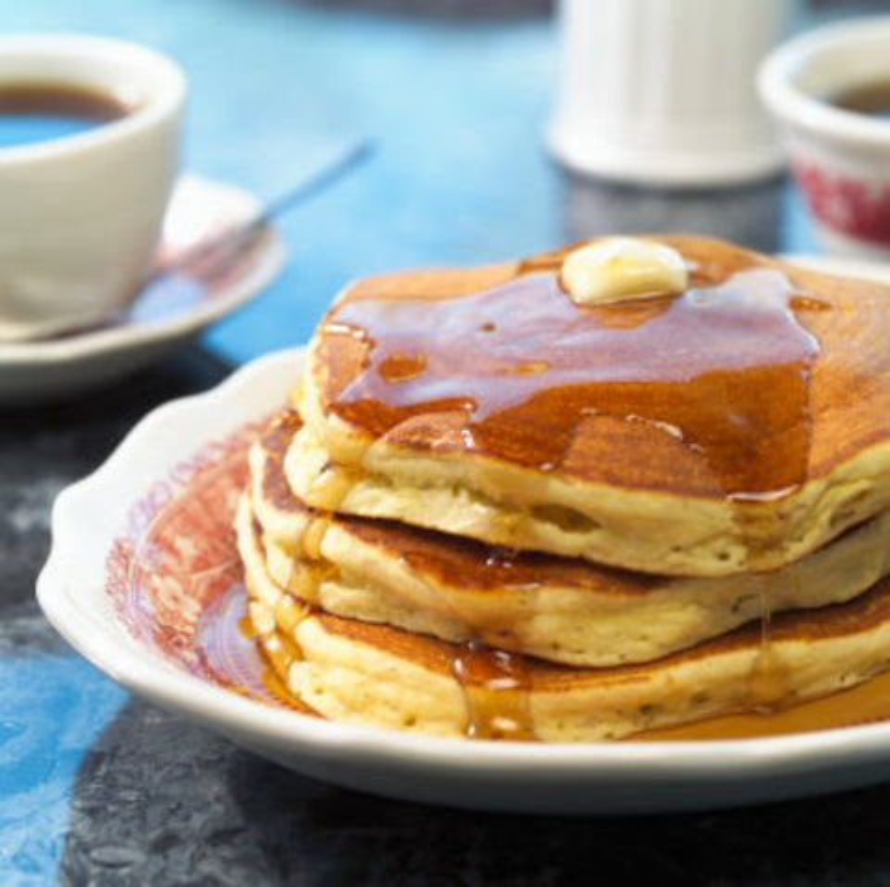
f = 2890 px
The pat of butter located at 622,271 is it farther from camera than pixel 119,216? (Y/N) N
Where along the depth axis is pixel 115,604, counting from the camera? 55.6 cm or so.
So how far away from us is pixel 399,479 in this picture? Around 53.4 cm.
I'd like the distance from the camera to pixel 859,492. Maybe 52.6 cm.
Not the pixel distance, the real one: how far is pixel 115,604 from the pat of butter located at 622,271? Roughly 11.7 cm in a straight line.
